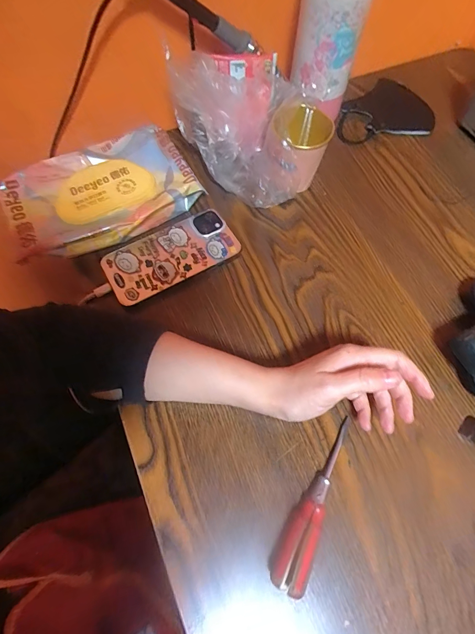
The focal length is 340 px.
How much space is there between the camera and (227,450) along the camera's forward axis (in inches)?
12.14

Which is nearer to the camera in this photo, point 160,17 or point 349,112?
point 160,17

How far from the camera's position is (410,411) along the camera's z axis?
0.896ft

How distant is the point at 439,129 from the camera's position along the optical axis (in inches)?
18.89

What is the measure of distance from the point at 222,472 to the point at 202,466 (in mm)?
18

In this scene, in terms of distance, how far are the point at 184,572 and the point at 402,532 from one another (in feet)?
0.59

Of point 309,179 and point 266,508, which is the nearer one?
point 266,508

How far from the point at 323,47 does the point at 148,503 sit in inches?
19.76

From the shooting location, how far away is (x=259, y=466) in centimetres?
30.3

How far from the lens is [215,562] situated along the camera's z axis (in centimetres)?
27.4

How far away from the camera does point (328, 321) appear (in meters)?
0.37

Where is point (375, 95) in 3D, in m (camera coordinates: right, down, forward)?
(0.205, -0.329, 0.504)

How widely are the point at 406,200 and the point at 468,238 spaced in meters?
0.09

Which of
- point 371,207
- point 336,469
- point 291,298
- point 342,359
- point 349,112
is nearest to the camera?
point 342,359

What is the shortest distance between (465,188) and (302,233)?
229 mm

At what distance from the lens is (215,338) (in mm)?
359

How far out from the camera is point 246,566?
10.78 inches

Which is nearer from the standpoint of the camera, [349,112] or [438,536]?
[438,536]

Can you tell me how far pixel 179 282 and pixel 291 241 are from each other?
144 mm

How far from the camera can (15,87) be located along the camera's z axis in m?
0.37

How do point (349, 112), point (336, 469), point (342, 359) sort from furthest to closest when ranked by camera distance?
point (349, 112), point (336, 469), point (342, 359)

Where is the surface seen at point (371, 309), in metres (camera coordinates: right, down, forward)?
(0.147, -0.008, 0.370)

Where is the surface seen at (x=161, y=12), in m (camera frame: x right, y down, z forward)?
(-0.092, -0.371, 0.414)
